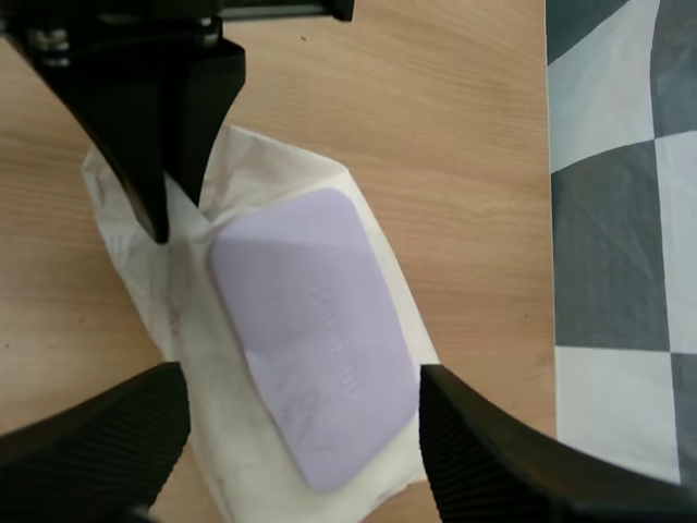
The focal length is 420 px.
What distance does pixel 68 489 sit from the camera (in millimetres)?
70

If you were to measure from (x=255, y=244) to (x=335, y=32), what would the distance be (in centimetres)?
19.0

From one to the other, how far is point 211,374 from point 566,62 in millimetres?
395

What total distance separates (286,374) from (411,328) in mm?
68

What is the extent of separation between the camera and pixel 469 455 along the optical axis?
7.8 centimetres

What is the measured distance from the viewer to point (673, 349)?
0.29 metres

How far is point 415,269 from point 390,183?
0.198ft

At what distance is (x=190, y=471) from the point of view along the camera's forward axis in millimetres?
209

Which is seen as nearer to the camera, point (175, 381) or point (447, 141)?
point (175, 381)

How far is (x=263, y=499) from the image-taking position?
15.7 cm

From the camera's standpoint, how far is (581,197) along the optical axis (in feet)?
1.14

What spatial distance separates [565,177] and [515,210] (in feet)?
0.20

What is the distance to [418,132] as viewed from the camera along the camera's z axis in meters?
0.30

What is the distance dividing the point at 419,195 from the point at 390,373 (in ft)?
0.49

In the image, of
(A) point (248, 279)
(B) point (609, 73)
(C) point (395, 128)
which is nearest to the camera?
(A) point (248, 279)

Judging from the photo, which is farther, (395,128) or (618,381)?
(618,381)

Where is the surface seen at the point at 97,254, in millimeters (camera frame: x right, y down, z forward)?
(-120, -5, 198)

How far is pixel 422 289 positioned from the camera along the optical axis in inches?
11.33

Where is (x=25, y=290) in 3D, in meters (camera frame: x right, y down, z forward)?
(-0.143, 0.011, 0.184)

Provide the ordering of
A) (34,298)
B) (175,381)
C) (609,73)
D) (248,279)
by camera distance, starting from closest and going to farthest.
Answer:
1. (175,381)
2. (248,279)
3. (34,298)
4. (609,73)

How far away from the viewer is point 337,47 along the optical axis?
0.27 metres

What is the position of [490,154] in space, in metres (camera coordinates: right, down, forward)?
(0.110, -0.088, 0.332)
